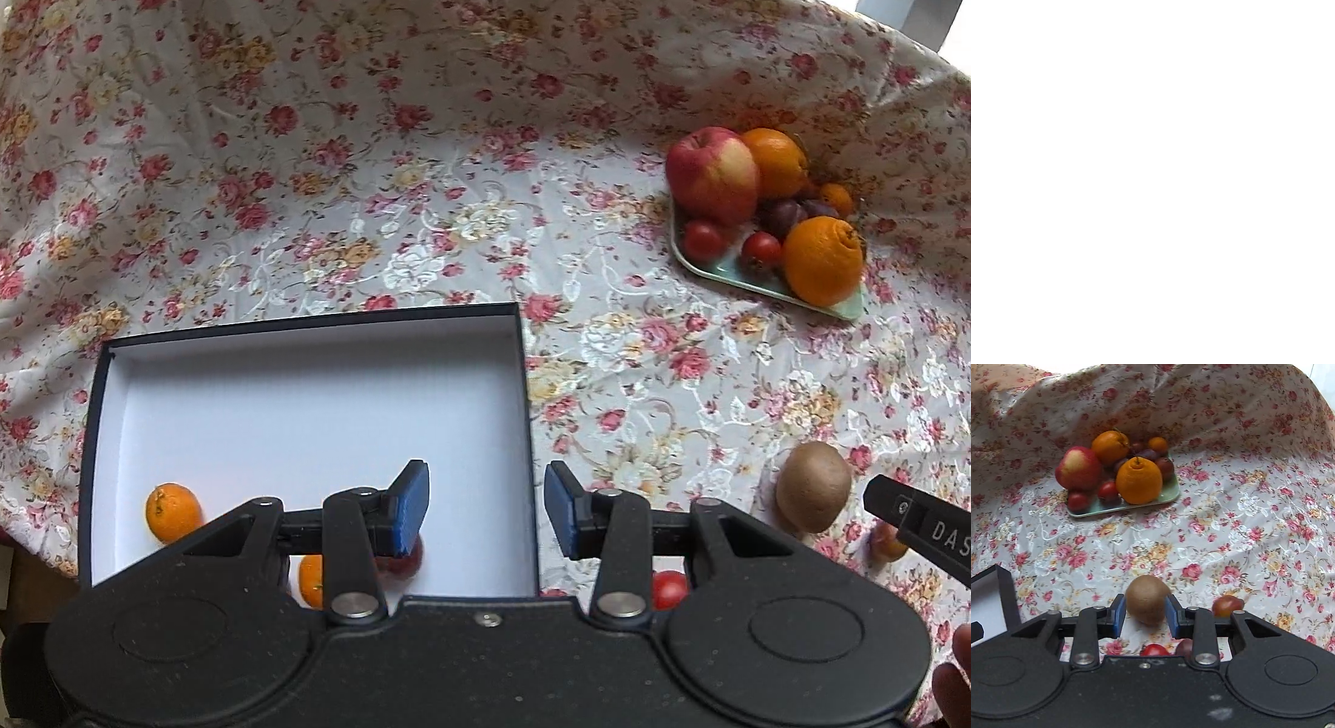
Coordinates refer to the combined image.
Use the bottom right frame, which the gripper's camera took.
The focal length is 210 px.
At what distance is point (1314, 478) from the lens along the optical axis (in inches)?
13.15

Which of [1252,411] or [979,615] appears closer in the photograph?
[979,615]

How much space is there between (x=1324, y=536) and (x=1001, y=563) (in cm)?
56.1

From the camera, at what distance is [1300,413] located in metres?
0.294

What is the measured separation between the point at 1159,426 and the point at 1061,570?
29.4 cm

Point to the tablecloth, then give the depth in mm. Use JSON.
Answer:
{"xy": [1252, 531], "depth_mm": 286}

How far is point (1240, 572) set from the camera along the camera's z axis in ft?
0.856

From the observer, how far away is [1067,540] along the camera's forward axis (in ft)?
0.977

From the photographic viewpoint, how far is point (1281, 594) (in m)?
0.243

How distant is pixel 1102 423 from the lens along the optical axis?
1.034 feet

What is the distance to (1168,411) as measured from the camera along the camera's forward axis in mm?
309

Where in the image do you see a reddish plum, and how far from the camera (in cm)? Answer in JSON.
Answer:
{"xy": [1227, 605], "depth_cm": 22.0}

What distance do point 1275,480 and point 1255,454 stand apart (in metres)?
0.074

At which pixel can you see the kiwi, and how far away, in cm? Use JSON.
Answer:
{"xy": [1146, 599], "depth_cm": 21.5}

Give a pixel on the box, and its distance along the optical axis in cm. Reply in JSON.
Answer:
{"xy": [1006, 588], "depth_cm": 23.8}

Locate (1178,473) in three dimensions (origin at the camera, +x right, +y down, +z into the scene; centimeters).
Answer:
(4.4, -12.5, 34.4)

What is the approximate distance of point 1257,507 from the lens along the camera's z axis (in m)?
0.306

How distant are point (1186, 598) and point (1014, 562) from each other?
0.891 ft

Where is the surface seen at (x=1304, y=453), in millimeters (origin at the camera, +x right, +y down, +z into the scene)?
(357, -216, 359)

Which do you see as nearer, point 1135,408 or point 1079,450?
point 1079,450

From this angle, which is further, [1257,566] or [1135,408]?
[1135,408]
